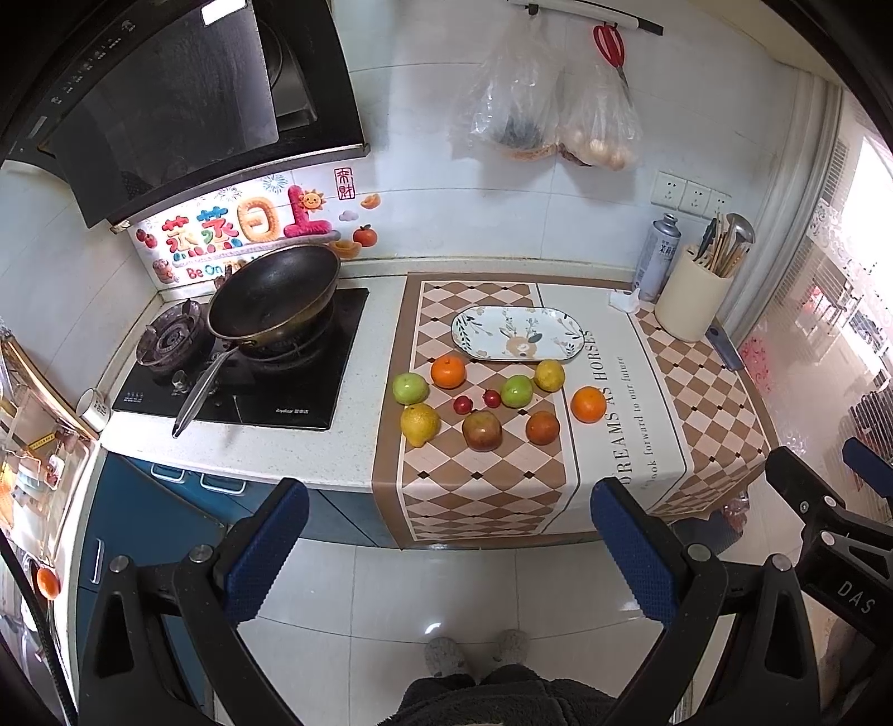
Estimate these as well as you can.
Q: How distant is the wok at (274, 294) from the empty oval floral plate at (515, 333)? Reply in plain English.
A: The Euclidean distance from the empty oval floral plate at (515, 333) to the wok at (274, 294) measures 55.6 centimetres.
Q: Out of the gas hob at (240, 368) and the dark orange fruit at (543, 428), which one is the farther away? Reply in plain English.
A: In terms of distance to the camera, between the gas hob at (240, 368) and the dark orange fruit at (543, 428) the larger belongs to the gas hob.
Q: Say how far the checked mat at (479, 492) is from the spray can at (659, 257). Reply in plain English.
A: From the checked mat at (479, 492) to the spray can at (659, 257) it is 69.7 centimetres.
Q: Planning a pinch grasp: is the reddish apple at (482, 430) narrower than the 2.6 centimetres finger gap? (yes/no)
A: no
